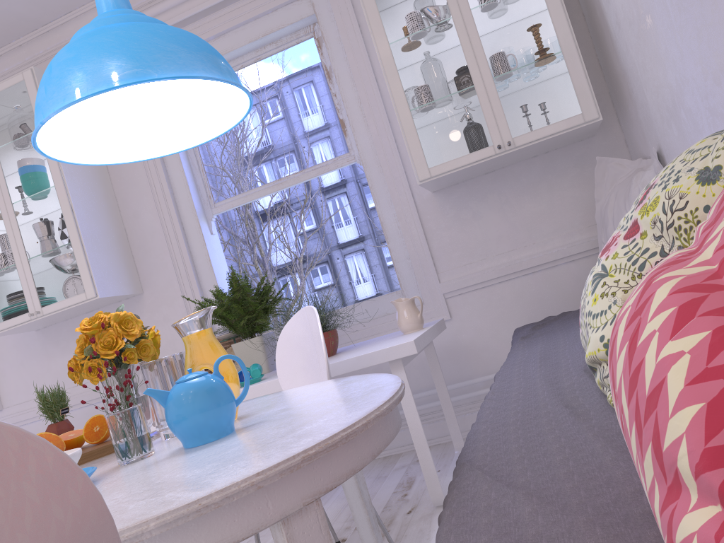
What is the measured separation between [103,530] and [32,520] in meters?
0.07

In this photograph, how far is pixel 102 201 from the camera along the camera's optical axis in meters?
3.59

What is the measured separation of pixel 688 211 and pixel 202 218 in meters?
3.02

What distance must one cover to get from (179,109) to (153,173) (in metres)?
1.87

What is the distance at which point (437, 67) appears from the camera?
2.80 metres

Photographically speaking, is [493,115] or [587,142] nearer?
[493,115]

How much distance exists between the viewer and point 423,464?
2.28 meters

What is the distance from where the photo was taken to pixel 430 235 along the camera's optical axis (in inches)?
127

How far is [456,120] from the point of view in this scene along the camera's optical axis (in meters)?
2.78

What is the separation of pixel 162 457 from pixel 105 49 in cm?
91

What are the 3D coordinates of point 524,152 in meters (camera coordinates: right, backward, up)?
(0.74, -2.86, 0.54)

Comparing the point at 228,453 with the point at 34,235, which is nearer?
the point at 228,453

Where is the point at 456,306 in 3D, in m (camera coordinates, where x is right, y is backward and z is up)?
(0.48, -3.20, -0.18)

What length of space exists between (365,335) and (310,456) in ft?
8.10

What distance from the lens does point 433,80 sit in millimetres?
2800

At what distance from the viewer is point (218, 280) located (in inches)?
143

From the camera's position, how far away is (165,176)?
3.64m

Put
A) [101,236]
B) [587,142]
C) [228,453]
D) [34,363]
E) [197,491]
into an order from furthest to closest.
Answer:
[34,363]
[101,236]
[587,142]
[228,453]
[197,491]

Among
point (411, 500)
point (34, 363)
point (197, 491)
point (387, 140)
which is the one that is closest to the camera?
point (197, 491)

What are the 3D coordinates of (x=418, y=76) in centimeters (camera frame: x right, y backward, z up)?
(26, -282, 88)

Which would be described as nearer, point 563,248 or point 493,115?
point 493,115

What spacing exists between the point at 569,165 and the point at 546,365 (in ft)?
5.23

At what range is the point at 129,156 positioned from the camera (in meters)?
1.89
